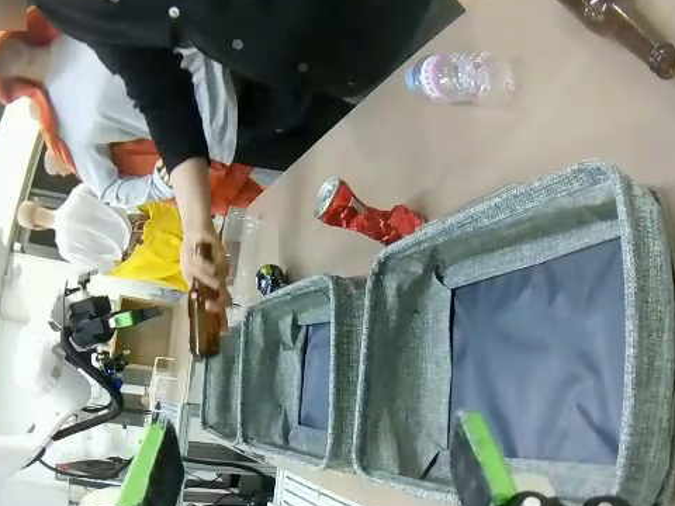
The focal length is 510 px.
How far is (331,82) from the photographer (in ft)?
2.627

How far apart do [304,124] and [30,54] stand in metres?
0.759

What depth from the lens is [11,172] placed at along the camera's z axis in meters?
5.206

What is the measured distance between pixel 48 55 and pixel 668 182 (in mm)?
1361

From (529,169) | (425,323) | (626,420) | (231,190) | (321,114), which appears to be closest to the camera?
(626,420)

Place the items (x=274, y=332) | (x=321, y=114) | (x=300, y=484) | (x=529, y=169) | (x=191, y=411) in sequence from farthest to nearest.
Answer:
(x=191, y=411) → (x=321, y=114) → (x=300, y=484) → (x=274, y=332) → (x=529, y=169)

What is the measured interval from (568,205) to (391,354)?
0.242 m

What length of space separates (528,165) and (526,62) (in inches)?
4.36

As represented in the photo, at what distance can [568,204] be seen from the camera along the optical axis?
327mm

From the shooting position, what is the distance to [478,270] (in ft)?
1.508

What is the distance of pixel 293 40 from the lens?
2.293ft

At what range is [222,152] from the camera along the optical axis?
128.1 centimetres

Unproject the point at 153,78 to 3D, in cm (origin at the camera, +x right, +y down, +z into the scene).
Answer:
(-30.0, -29.8, 78.1)

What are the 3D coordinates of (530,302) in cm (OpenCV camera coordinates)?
(16.1, 3.9, 40.2)

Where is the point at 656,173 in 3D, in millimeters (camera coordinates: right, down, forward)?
(232, -62, 319)

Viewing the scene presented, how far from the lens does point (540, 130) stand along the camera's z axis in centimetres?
43.5

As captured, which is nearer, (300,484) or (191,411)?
(300,484)

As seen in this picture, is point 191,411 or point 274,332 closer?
point 274,332

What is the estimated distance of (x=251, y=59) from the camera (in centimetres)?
72.5

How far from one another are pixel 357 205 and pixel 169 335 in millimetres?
2480

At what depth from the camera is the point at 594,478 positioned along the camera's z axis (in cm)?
30.5

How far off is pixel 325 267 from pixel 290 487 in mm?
553

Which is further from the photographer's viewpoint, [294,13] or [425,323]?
[294,13]
